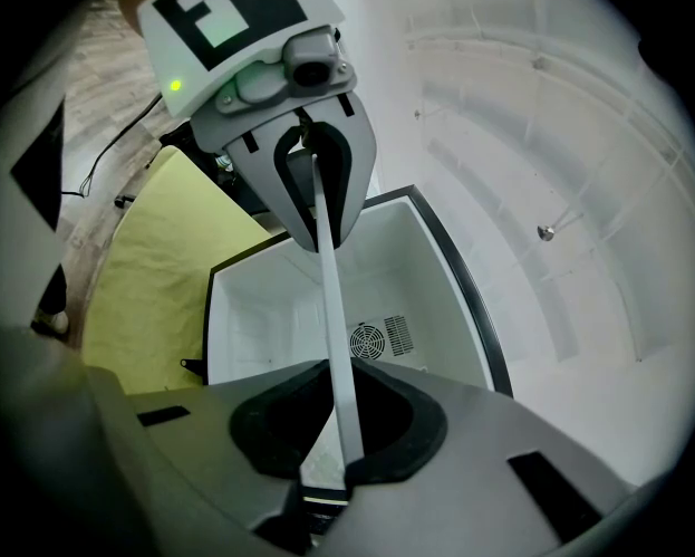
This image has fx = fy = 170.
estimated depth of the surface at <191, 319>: 26.6 cm
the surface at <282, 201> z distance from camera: 10.3 cm
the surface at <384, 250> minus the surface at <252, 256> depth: 6.1 cm
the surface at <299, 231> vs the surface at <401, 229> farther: The surface at <401, 229>
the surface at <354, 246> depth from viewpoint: 33.0 cm
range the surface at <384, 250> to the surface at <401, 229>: 7.1 cm
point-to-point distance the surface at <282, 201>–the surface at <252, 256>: 24.2 cm
